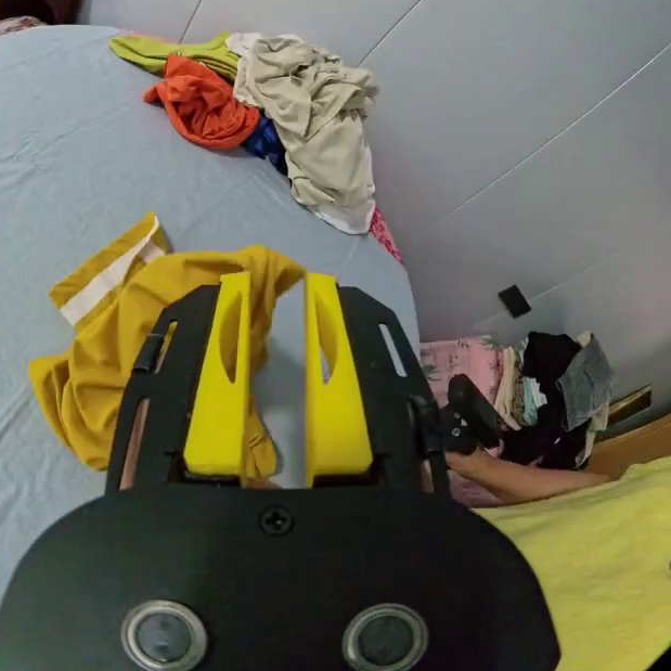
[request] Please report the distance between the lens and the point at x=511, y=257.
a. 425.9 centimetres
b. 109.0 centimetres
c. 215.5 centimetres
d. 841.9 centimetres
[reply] b.
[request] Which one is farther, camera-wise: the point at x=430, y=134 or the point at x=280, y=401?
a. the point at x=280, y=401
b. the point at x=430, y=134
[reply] b.
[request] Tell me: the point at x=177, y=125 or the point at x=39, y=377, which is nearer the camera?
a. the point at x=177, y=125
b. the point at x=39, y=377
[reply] b.
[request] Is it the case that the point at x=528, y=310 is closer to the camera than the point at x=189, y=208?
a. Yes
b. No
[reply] b.
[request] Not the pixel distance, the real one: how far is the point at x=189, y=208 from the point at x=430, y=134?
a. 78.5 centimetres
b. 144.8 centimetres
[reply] a.
